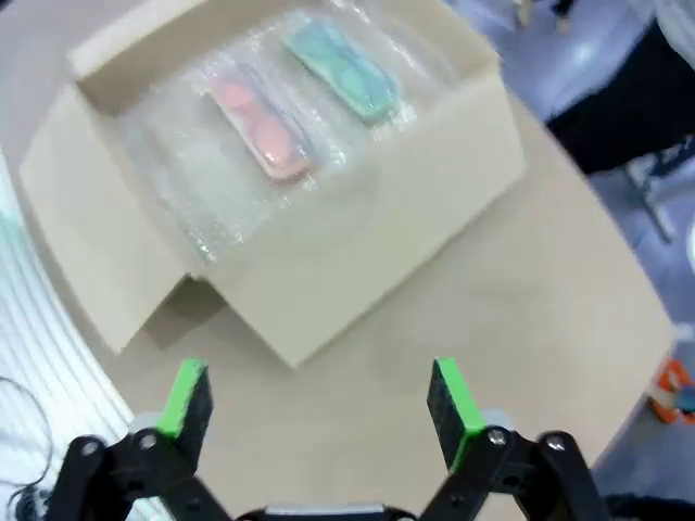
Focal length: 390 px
> Does point (568, 498) sit beyond the 3 cm mark from the camera? Reply YES or NO.
YES.
> Does point (656, 275) sit beyond the 300 cm mark from the camera? Reply YES or NO.
NO.
> Does point (615, 406) sit beyond the 59 cm mark from the camera? Reply YES or NO.
NO.
> Does point (642, 114) sit beyond the 43 cm mark from the camera? Reply YES or NO.
YES.
> Does point (187, 37) sit beyond the 60 cm mark from the camera? Reply YES or NO.
NO.
